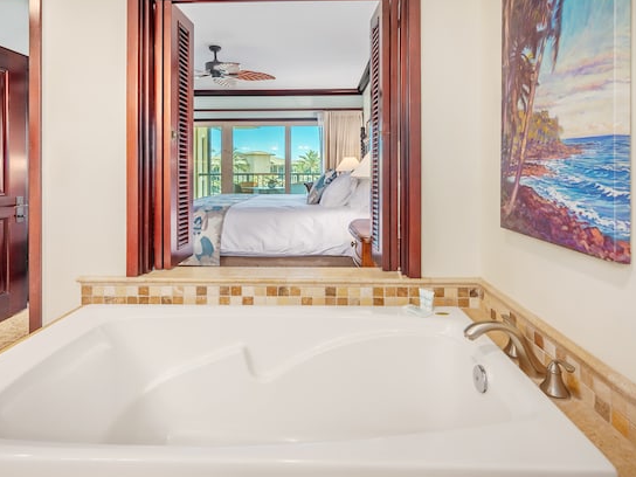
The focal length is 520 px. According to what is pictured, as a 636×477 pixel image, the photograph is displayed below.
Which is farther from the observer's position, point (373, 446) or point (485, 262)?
point (485, 262)

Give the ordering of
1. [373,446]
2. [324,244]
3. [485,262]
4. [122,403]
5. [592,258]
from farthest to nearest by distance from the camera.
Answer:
[324,244]
[485,262]
[122,403]
[592,258]
[373,446]

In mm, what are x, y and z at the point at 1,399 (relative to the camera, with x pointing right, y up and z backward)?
(-740, -376, -1219)

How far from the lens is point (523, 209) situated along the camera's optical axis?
155 centimetres

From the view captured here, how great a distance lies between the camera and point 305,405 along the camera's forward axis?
5.99 ft

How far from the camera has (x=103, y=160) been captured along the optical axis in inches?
82.4

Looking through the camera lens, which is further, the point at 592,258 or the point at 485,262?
the point at 485,262

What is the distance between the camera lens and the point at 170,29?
217 centimetres

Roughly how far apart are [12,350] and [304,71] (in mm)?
6098

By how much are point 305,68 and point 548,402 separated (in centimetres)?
622

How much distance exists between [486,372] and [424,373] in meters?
0.38

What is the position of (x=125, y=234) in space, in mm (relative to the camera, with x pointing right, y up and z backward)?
(-775, 16, -2106)

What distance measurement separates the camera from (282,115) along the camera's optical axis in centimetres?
848

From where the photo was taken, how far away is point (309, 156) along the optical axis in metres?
8.78

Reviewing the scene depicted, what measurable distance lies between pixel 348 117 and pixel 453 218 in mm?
6517

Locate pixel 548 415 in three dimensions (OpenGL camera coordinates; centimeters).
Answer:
(47, -36, -107)

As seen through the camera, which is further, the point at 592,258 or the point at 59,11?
the point at 59,11

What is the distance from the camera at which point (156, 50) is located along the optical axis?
2152 millimetres

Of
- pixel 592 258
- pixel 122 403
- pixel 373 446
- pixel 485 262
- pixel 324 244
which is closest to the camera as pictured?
pixel 373 446

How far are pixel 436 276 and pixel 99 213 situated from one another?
4.51 ft

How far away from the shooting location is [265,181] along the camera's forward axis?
8846 millimetres

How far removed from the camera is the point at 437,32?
2.03 m

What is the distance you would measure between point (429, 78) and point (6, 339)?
320 centimetres
